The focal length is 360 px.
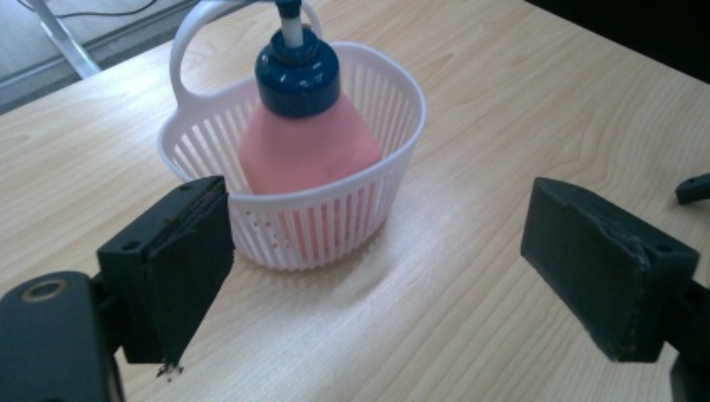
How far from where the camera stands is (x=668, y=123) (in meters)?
0.328

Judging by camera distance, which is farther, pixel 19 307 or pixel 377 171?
pixel 377 171

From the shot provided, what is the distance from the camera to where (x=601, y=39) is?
39.7cm

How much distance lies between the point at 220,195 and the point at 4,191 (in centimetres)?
29.3

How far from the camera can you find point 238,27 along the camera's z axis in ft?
1.291

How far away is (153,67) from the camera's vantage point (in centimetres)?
35.5

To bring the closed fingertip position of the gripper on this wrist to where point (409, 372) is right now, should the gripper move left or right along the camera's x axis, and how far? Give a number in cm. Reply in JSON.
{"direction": "right", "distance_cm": 2.7}

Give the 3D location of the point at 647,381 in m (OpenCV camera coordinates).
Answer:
(0.171, 0.105, 0.212)

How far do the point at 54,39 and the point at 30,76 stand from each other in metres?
0.175

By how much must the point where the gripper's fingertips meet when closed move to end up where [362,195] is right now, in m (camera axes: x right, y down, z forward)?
(-0.001, 0.001, 0.081)

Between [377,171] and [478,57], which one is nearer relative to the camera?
[377,171]

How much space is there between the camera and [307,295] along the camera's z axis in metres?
0.235

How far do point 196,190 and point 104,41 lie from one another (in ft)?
5.507

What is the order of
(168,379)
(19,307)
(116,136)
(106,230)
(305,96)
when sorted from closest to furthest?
(19,307)
(305,96)
(168,379)
(106,230)
(116,136)

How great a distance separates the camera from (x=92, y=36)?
1.374m

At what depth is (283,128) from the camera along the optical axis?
6.52 inches

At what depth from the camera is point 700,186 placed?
0.262 meters

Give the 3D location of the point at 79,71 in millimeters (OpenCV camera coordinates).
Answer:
(-942, -445, 1232)

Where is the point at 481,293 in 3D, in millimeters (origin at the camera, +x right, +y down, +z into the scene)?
(83, 61, 239)

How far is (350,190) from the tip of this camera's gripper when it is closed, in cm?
6.9

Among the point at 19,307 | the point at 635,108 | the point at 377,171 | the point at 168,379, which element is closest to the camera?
the point at 19,307

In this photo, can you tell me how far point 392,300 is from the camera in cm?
23.5

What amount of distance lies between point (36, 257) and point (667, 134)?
20.08 inches

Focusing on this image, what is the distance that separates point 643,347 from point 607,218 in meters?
0.025

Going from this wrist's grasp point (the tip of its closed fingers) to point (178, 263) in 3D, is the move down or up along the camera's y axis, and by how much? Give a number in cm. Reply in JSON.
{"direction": "down", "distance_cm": 1.7}

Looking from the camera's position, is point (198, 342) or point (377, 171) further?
point (198, 342)

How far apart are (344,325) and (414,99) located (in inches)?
5.63
